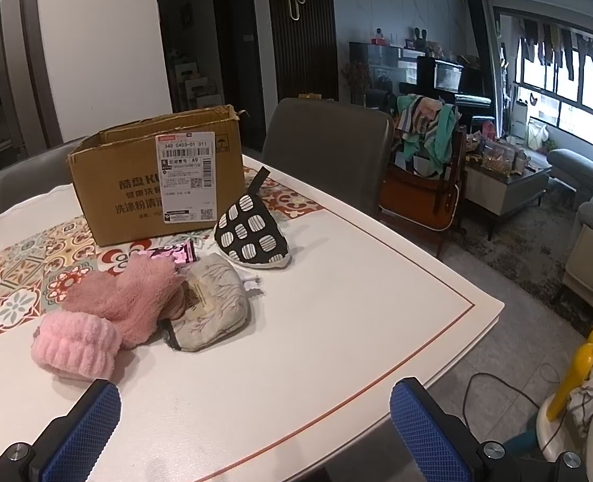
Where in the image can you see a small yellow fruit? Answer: I don't see any small yellow fruit in this image.
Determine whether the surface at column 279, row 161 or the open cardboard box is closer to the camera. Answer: The open cardboard box.
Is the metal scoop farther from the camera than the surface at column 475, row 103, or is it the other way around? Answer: I can't tell, because I don't see any metal scoop.
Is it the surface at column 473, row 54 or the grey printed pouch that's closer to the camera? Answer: The grey printed pouch.
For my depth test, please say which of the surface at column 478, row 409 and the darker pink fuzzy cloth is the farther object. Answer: The surface at column 478, row 409.
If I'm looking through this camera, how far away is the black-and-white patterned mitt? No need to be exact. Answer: ~352 millimeters.
